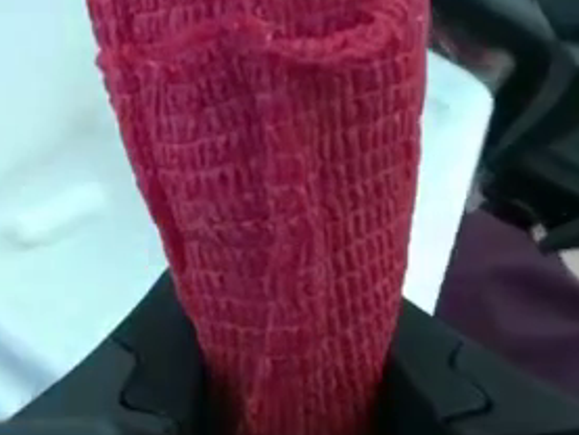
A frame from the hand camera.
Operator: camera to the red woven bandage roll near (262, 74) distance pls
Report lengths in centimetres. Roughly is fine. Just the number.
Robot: 6
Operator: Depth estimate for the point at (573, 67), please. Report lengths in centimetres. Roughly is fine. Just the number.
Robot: 40
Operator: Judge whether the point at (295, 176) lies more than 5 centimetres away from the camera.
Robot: yes
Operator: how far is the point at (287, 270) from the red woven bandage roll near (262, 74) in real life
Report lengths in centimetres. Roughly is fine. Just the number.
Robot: 2
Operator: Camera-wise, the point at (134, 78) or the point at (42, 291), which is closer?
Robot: point at (134, 78)
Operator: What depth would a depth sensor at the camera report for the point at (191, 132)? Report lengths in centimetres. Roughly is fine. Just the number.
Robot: 6
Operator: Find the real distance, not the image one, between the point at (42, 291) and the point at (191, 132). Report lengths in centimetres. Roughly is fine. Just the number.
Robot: 46
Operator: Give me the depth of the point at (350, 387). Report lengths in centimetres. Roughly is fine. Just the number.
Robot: 7
